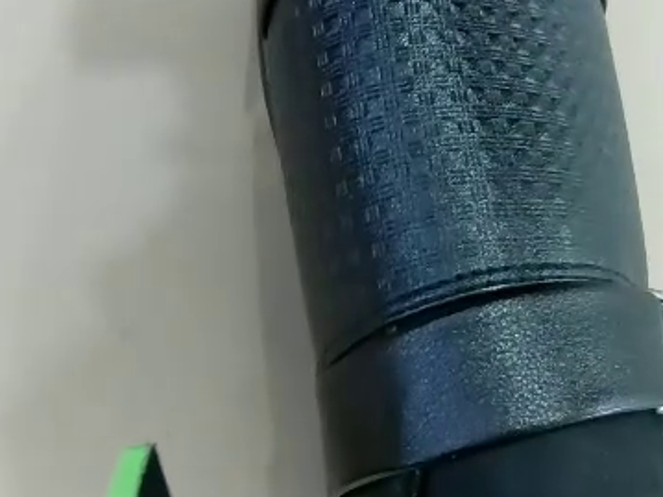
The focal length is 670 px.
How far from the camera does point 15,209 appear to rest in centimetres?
15.8

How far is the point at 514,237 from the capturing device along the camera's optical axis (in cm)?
10.9

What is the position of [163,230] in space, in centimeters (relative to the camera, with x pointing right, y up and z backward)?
(-4.2, 0.5, -16.7)

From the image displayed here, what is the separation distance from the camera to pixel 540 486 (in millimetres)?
92

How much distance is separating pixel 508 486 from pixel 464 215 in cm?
4.4

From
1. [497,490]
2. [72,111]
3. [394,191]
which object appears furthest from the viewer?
[72,111]

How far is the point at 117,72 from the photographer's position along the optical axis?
155 millimetres

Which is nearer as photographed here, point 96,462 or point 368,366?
point 368,366

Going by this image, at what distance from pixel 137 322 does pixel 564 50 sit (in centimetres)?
12.3

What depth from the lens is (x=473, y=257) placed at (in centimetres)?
10.8

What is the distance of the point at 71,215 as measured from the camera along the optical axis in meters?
0.161

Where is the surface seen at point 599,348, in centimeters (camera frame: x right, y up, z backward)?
(4.4, -1.6, -10.3)

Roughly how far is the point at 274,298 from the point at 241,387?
2.7 centimetres

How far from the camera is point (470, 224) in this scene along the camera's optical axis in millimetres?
109

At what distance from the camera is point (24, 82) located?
15.1 centimetres

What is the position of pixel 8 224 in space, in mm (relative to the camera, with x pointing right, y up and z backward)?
(-82, 7, -158)

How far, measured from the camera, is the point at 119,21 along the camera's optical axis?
0.498 ft

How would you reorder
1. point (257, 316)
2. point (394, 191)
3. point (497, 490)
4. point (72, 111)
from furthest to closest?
point (257, 316) > point (72, 111) > point (394, 191) > point (497, 490)

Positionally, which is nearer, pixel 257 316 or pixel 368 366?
pixel 368 366

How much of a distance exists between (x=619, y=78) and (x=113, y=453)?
18.2 cm

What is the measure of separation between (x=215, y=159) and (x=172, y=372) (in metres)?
0.059

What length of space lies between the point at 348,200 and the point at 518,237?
30 mm

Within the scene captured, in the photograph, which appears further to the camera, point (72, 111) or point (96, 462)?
point (96, 462)
